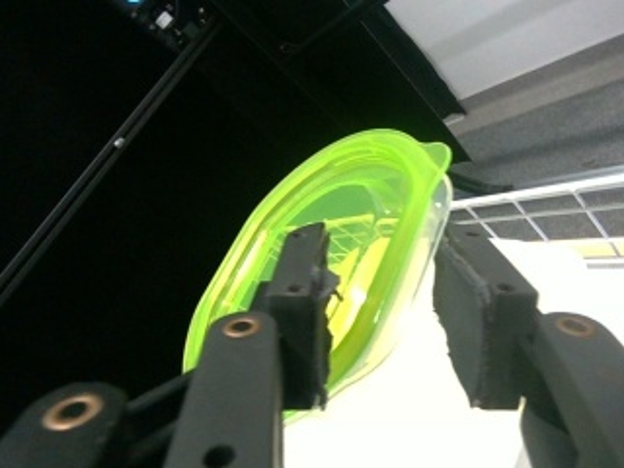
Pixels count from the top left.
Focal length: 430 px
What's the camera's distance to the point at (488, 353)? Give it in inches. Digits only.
2.9
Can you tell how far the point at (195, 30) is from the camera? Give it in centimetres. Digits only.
122.7
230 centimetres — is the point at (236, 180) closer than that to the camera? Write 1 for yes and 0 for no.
1
